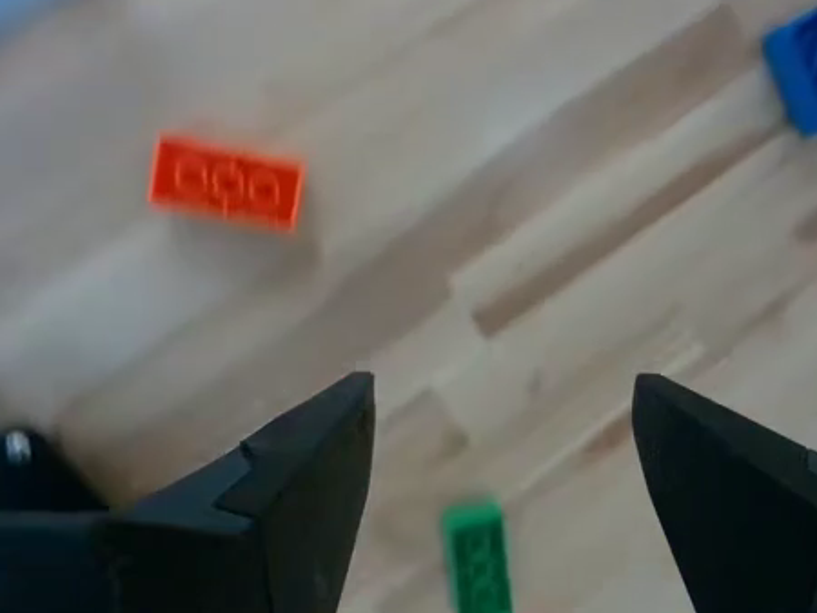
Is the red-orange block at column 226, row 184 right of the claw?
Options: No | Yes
No
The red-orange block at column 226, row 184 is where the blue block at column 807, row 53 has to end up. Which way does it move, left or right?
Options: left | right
left
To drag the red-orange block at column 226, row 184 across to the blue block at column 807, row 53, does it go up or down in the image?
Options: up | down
up
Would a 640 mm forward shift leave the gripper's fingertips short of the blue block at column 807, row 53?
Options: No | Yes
No
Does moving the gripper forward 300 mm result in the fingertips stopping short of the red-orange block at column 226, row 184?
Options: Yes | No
No
